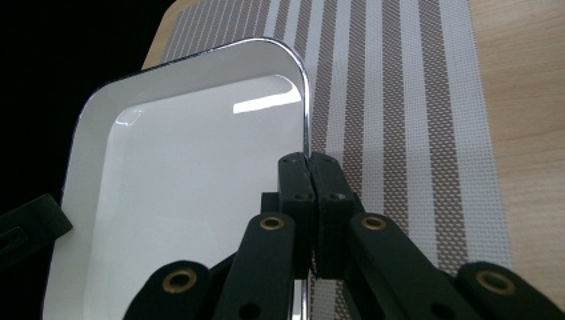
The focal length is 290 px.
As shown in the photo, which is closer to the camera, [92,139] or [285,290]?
[285,290]

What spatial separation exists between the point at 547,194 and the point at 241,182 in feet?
0.41

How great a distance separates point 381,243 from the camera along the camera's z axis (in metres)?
0.06

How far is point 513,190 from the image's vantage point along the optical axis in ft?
0.40

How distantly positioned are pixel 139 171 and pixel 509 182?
187 mm

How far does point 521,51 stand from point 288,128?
124mm

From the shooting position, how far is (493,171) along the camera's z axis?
0.13 meters

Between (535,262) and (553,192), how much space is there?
0.03m

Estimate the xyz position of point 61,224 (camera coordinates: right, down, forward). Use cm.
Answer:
(-11.7, 3.5, 15.3)

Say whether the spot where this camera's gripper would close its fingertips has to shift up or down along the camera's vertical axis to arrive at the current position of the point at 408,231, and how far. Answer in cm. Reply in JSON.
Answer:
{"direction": "down", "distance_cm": 2.7}

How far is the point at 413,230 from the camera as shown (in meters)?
0.13

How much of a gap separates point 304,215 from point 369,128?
0.352 feet

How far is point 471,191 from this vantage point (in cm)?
12.9

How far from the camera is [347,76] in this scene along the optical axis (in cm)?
19.0

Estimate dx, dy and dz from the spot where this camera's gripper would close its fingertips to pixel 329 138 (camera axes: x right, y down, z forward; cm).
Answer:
(2.0, -2.0, 6.5)

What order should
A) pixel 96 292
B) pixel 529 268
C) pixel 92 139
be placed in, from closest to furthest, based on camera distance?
1. pixel 529 268
2. pixel 96 292
3. pixel 92 139

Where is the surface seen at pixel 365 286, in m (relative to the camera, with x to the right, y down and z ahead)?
(0.019, 0.029, 0.066)

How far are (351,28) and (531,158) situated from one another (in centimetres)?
13.7

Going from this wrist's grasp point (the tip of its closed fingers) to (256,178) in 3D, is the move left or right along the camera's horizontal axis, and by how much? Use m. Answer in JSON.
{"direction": "left", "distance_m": 0.020}

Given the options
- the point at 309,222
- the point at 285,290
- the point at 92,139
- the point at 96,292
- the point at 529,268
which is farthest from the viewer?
the point at 92,139

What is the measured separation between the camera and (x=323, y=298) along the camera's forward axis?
0.465ft

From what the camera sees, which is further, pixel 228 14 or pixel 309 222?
pixel 228 14

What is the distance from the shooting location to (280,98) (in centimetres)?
13.3

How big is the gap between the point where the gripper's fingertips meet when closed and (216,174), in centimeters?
4.9

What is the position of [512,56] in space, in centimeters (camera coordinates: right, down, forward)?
(11.5, -5.1, 14.3)

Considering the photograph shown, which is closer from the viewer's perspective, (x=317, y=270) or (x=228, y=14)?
(x=317, y=270)

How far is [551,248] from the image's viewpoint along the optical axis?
0.11 m
